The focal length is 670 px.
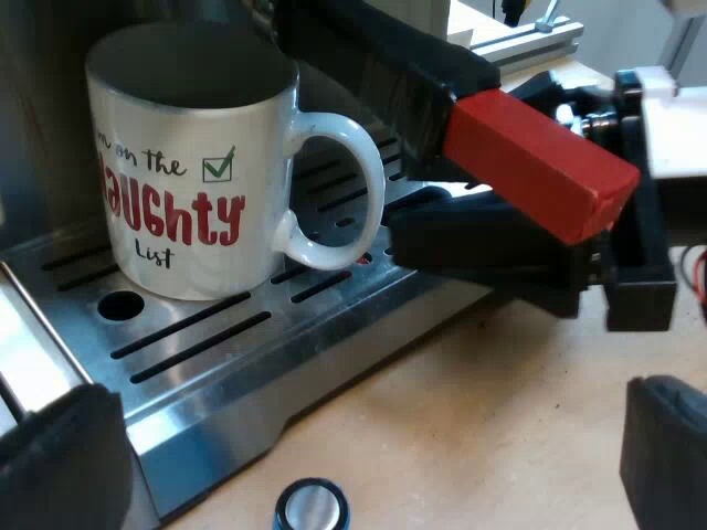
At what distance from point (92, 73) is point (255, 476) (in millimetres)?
180

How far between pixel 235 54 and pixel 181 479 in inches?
6.70

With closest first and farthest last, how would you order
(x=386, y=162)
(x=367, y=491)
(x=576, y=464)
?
(x=367, y=491)
(x=576, y=464)
(x=386, y=162)

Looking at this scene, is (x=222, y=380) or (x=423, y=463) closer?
(x=222, y=380)

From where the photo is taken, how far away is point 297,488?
22.5cm

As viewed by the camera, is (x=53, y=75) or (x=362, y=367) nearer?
(x=53, y=75)

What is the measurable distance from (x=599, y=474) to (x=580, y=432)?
0.079ft

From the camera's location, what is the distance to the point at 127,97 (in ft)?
0.767

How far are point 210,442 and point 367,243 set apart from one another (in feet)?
0.355

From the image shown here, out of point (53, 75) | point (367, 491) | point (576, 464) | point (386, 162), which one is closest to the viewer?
point (53, 75)

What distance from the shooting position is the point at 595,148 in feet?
0.539

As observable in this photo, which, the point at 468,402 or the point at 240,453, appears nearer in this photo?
the point at 240,453

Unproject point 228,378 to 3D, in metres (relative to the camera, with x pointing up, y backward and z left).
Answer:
(-0.039, -0.273, 0.055)

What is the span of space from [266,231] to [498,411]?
0.155 metres

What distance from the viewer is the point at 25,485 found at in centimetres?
8.5

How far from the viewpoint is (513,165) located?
0.537 feet

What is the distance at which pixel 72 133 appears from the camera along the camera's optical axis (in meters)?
0.289

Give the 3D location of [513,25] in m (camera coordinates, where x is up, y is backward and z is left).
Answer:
(0.405, -1.067, -0.238)

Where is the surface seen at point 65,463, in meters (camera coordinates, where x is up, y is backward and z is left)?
(-0.024, -0.091, 0.040)

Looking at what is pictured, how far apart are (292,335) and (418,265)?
2.67 inches

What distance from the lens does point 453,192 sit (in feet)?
1.287

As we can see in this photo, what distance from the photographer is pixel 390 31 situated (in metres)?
0.187

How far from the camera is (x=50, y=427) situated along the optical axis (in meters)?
0.098
